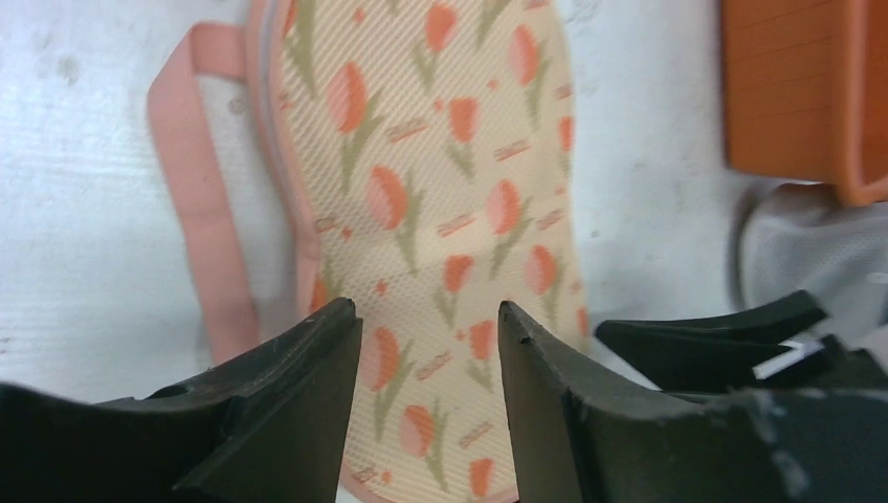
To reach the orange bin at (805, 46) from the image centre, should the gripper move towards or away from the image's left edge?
away from
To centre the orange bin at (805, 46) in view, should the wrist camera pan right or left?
right
